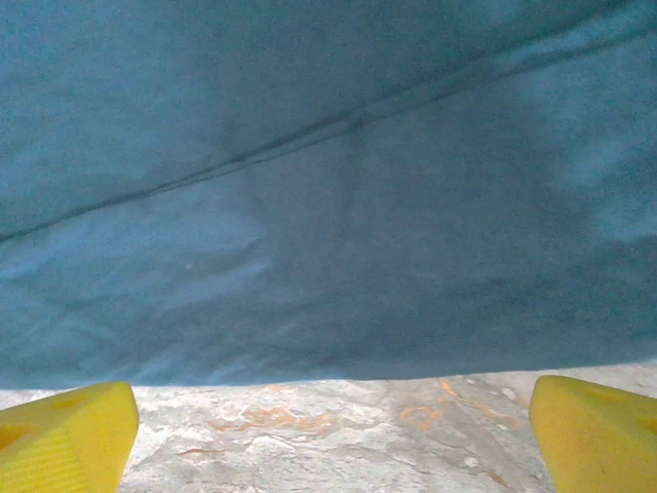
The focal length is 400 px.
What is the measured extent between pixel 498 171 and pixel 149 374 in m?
0.212

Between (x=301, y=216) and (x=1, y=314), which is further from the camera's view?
(x=1, y=314)

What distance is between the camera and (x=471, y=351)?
0.546 feet

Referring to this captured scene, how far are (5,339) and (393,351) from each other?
259mm

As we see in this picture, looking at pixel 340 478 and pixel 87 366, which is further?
pixel 87 366

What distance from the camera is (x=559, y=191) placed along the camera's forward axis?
0.457ft

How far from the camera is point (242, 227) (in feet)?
0.601

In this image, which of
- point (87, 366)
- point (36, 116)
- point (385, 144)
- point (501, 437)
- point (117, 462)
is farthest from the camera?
point (87, 366)

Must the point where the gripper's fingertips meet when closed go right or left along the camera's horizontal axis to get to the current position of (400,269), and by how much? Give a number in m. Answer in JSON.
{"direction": "right", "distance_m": 0.028}

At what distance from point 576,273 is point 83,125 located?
8.92 inches

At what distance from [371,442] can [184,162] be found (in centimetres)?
16.0

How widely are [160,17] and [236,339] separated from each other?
149 millimetres

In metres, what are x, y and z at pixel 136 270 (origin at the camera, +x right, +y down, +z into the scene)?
(-0.102, 0.012, 0.211)

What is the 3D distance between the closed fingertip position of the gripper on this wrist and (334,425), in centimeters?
11.9

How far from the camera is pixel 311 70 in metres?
0.153

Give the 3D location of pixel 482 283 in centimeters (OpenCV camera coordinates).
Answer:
(6.0, 1.5, 15.7)

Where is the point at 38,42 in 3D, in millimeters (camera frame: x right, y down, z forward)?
(-138, -97, 188)

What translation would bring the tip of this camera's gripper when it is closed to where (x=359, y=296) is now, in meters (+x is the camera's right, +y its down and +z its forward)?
(0.012, -0.014, 0.082)

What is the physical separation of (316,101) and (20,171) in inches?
6.85

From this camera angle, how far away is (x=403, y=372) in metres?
0.179

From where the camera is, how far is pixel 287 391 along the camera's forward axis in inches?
7.99

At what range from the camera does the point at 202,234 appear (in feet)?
0.627

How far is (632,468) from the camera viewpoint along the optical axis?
0.065 m

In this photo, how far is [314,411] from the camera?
0.201 metres

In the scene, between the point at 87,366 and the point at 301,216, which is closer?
the point at 301,216

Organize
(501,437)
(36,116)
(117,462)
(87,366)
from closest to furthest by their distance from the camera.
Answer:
(117,462) < (501,437) < (36,116) < (87,366)

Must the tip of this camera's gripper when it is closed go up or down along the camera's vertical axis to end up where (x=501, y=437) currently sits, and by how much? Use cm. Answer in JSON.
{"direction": "down", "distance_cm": 4.7}
